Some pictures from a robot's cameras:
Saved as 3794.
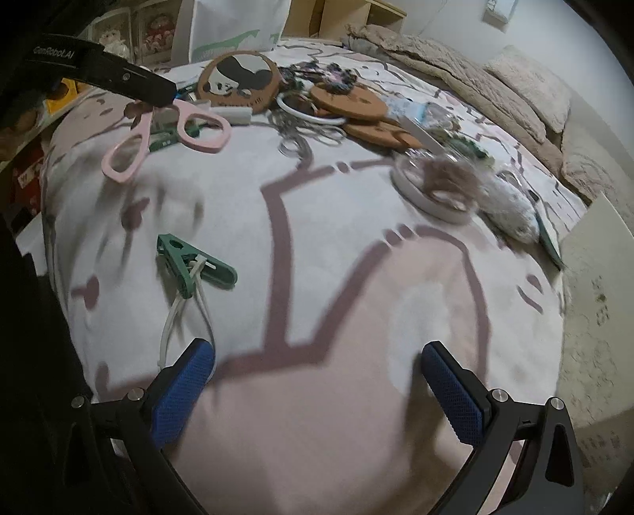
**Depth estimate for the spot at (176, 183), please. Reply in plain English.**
It's about 0.150 meters away.

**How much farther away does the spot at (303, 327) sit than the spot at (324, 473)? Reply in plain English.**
The spot at (303, 327) is farther by 0.035 meters.

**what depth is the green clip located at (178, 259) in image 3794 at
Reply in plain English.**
Around 0.107 meters.

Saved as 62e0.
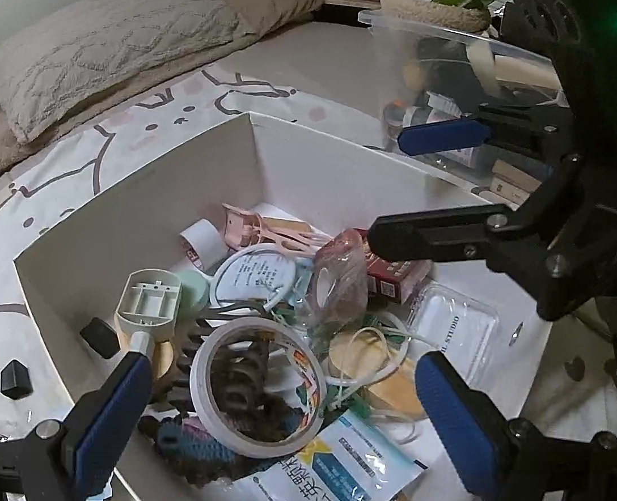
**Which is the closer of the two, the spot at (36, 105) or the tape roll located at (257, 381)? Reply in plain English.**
The tape roll located at (257, 381) is nearer the lens.

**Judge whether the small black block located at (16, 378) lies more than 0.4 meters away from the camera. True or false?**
False.

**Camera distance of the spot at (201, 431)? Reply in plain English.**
Maybe 0.199 meters.

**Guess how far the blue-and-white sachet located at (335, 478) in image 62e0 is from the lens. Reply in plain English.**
Around 0.173 meters.

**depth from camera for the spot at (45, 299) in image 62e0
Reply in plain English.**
About 0.226 meters from the camera.

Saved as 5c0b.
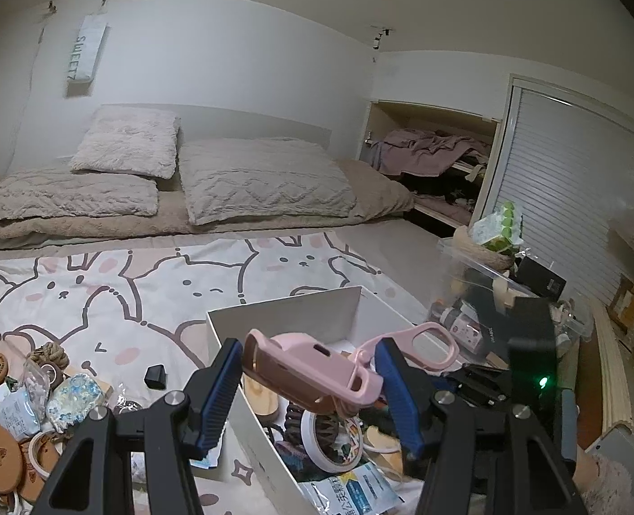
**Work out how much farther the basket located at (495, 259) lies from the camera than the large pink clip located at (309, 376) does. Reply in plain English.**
0.363 meters.

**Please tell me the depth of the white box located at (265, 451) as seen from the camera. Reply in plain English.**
It's 0.189 meters away.

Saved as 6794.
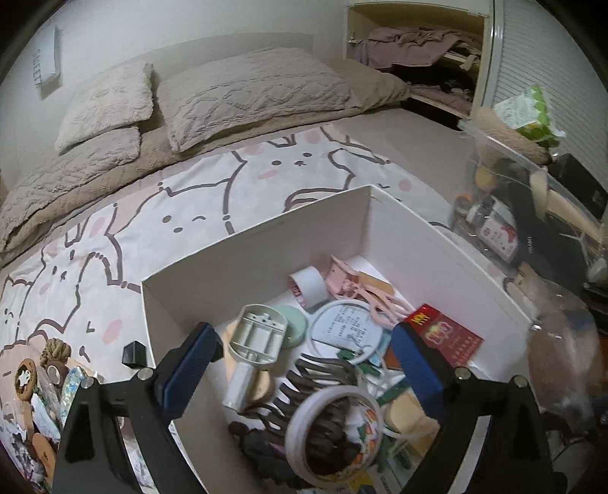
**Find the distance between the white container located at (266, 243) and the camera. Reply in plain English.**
That's 0.225 meters.

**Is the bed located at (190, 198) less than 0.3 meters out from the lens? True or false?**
False.

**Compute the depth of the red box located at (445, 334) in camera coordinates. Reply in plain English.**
Depth: 0.199 meters.

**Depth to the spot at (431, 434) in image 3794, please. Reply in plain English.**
About 0.088 meters.

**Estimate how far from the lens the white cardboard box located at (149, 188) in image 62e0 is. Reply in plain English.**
0.277 meters or so.

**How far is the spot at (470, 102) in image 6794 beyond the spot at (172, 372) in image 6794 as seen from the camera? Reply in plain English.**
0.593 meters farther.

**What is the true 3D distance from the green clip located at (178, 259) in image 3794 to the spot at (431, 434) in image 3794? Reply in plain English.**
I'd say 0.150 meters.

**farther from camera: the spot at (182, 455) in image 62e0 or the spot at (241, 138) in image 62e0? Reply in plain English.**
Probably the spot at (241, 138) in image 62e0.

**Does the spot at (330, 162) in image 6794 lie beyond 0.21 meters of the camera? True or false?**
True.

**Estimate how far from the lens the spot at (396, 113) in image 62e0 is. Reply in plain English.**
About 0.467 meters from the camera.

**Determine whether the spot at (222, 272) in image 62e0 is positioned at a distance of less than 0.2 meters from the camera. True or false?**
False.

